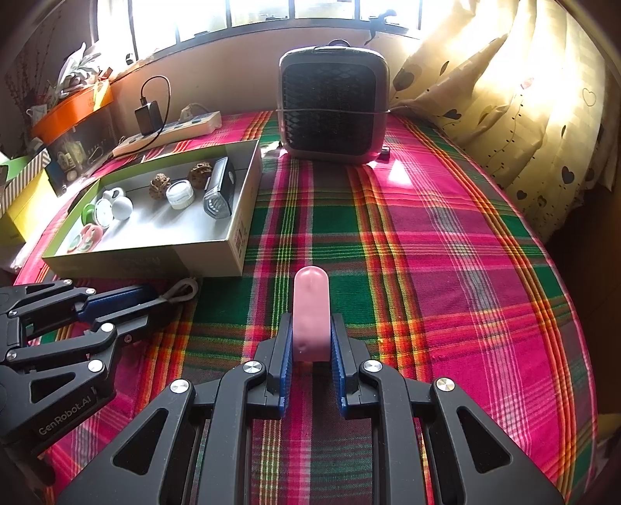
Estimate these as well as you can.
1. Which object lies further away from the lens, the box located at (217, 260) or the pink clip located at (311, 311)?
box
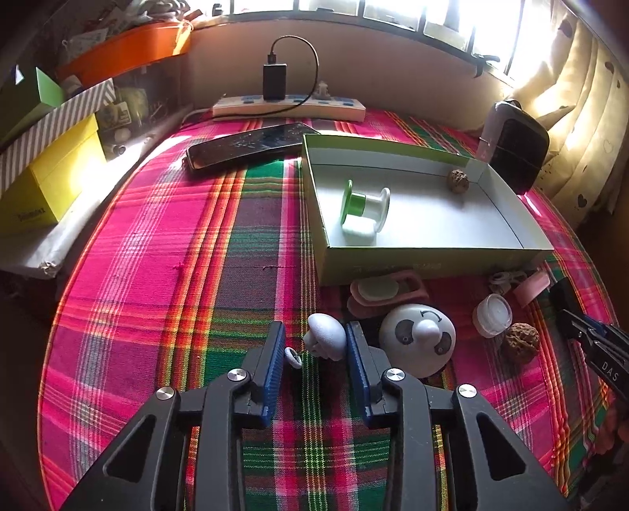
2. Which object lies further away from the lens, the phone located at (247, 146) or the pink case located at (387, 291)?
phone
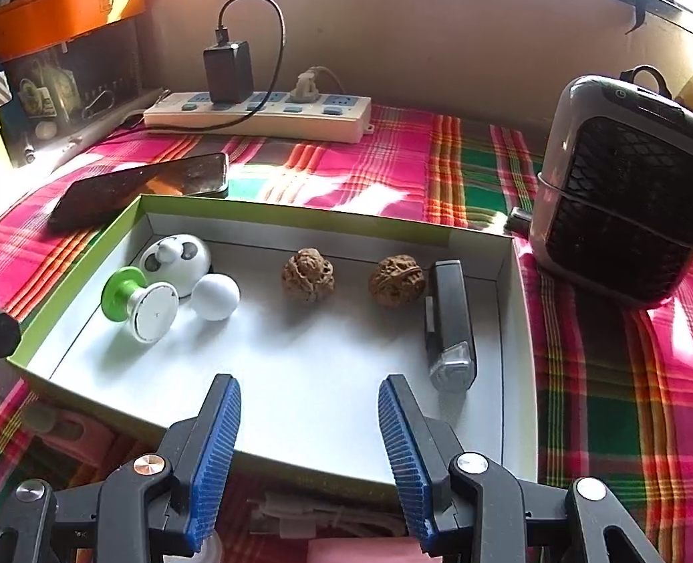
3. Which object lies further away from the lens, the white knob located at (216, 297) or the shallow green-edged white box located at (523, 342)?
white knob
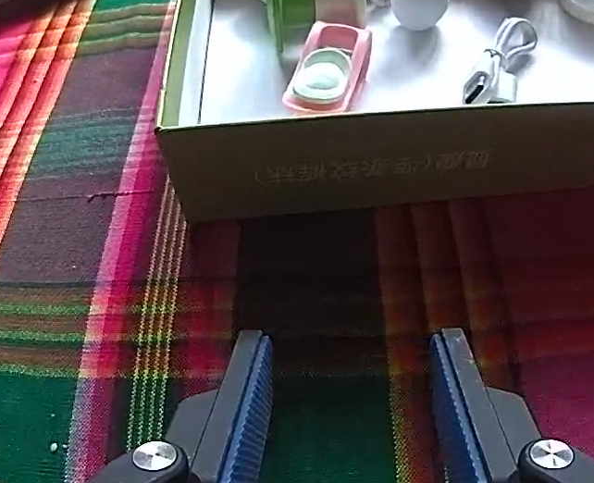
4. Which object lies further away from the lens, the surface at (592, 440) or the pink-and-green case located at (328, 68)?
pink-and-green case located at (328, 68)
